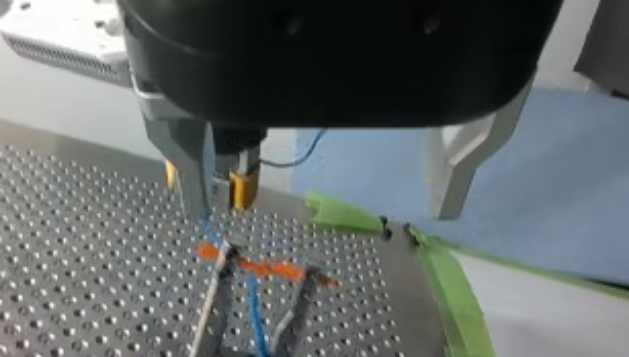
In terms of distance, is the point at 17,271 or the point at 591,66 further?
the point at 591,66

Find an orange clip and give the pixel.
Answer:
[271,271]

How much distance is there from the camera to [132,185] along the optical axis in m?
0.58

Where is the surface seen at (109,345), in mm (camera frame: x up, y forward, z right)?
(-101, 371, -124)

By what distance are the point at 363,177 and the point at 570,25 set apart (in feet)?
2.43

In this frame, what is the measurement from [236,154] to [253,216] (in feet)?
0.65

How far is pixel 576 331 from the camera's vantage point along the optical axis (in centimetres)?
58.5

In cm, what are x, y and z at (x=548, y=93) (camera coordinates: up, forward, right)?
(14.4, 108.0, 39.3)

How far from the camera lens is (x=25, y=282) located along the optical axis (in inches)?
15.94

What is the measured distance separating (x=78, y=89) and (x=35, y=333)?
77.9cm

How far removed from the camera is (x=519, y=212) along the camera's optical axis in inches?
31.26

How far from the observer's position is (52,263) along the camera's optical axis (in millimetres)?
430

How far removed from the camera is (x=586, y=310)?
25.00 inches

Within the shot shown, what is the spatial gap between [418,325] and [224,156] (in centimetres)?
21.7

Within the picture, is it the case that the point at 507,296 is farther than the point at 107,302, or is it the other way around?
the point at 507,296

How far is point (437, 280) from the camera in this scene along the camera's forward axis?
0.59 meters

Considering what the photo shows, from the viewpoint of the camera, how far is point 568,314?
614 millimetres

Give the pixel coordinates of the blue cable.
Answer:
(259,329)
